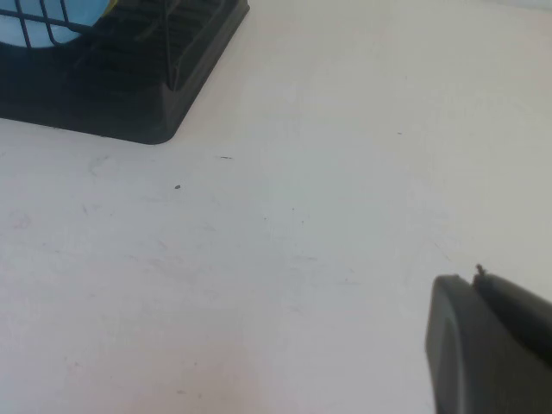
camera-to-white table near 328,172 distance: 36.7 centimeters
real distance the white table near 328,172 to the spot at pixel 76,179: 16.9 centimeters
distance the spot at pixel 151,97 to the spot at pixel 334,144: 13.8 centimeters
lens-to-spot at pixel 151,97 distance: 36.1 centimeters
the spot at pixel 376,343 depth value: 26.0 centimeters
